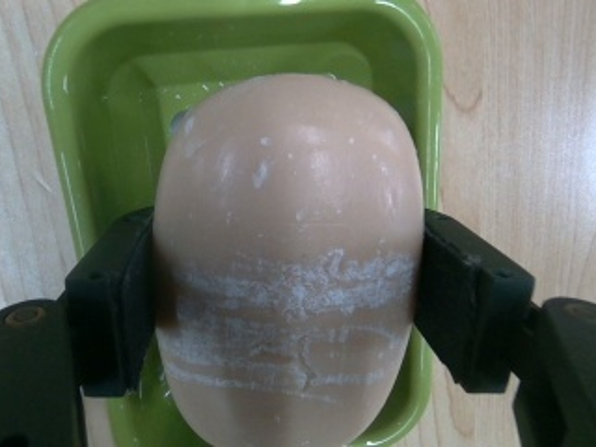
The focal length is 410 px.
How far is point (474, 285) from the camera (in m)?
0.068
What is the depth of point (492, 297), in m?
0.065
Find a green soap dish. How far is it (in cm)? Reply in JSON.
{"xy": [144, 54], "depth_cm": 10.6}
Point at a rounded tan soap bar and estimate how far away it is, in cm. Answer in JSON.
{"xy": [289, 205], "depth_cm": 6.5}
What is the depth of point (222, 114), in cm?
6.9
